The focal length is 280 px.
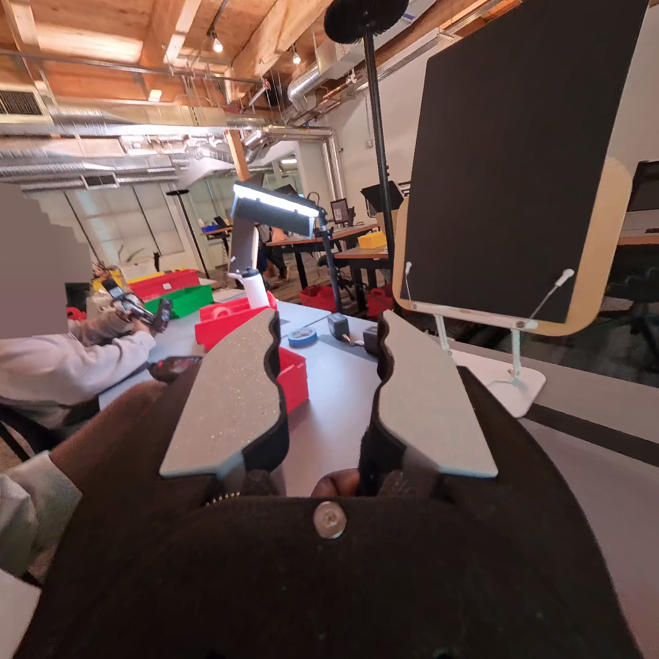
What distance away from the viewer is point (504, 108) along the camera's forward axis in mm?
416

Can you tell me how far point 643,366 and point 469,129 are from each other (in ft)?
6.054

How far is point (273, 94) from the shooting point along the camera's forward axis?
4812 millimetres

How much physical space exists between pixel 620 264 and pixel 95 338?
2376 mm

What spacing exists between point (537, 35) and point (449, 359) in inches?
21.99

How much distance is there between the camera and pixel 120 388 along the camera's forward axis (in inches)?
31.60

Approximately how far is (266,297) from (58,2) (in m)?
4.219

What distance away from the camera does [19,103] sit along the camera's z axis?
116.98 inches

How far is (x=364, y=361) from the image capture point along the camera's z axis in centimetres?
71.1

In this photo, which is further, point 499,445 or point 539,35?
point 539,35

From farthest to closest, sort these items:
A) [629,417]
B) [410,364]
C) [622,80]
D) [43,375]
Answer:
[43,375] > [629,417] > [622,80] > [410,364]

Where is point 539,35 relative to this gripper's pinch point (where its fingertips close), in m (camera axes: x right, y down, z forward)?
(0.287, -0.393, 0.233)

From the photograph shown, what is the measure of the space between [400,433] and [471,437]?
1.8cm

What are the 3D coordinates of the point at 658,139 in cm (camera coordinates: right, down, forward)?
(480.5, -277.3, 404.3)

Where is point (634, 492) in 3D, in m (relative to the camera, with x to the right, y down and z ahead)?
(0.364, 0.195, 0.330)

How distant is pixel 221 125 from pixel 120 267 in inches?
135.98

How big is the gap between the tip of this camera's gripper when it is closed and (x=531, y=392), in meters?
0.530

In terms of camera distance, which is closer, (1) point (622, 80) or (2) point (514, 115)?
(1) point (622, 80)

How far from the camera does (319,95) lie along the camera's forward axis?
453.5 cm

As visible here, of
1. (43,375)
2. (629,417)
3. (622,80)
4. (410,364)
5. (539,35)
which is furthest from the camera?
(43,375)

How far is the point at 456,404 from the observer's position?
7.8 cm

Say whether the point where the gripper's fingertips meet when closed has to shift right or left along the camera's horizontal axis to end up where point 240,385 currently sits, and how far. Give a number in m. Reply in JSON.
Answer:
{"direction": "left", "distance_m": 0.027}

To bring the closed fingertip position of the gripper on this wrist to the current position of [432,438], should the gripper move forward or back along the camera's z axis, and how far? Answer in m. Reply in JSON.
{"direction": "back", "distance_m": 0.076}

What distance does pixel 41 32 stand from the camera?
2.996m

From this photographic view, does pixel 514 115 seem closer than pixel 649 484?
No

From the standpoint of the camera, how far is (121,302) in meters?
1.020

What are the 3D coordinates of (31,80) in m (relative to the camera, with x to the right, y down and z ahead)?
(-3.643, -3.044, 3.375)
